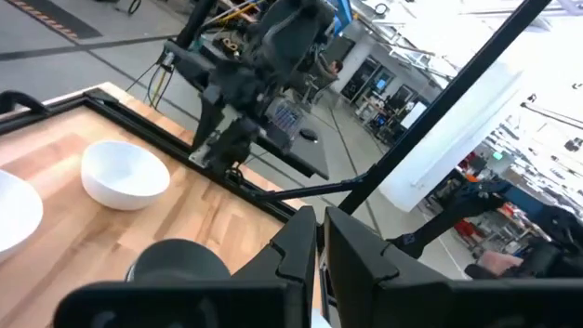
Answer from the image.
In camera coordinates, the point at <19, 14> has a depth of 2.56 meters.
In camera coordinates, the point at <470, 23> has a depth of 4.94 meters.
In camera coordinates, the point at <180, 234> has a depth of 0.62 meters.
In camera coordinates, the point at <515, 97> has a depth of 4.09 meters.
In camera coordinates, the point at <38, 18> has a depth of 2.69 meters.
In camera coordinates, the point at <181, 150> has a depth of 0.86 meters.
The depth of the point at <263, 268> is 0.06 meters.
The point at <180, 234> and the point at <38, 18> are 3.24 meters apart.
